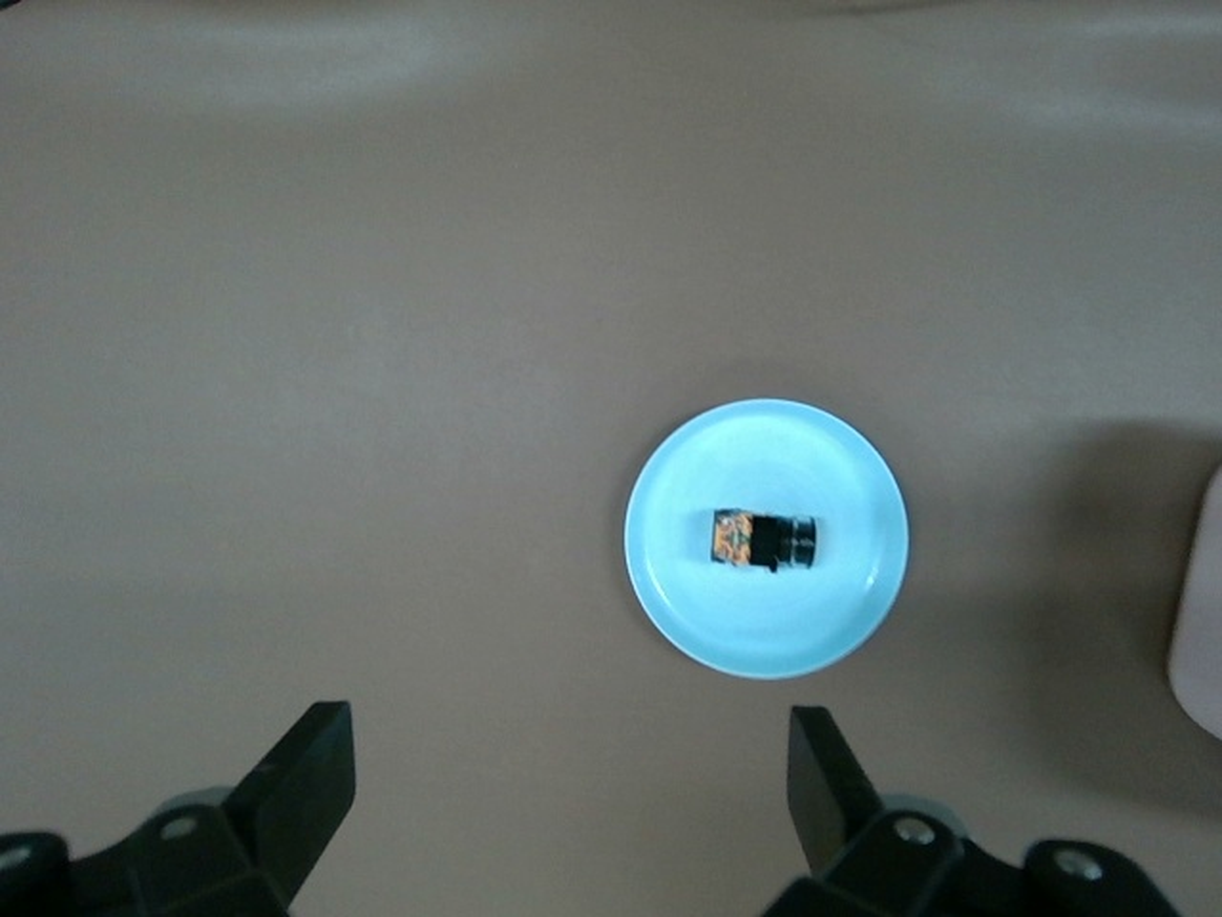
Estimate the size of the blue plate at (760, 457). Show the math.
Real span ≈ 18.7 cm
Edge pixels: (625, 538), (907, 538)
Span in pixels = 907 − 625 = 282 px
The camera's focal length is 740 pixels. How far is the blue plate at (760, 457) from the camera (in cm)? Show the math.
Depth = focal length × real span / span in pixels = 740 × 18.7 / 282 = 49.1 cm
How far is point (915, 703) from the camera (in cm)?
50.6
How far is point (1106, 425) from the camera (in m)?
0.491
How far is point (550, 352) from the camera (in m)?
0.517
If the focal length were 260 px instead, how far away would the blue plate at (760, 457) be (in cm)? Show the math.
Depth = focal length × real span / span in pixels = 260 × 18.7 / 282 = 17.2 cm
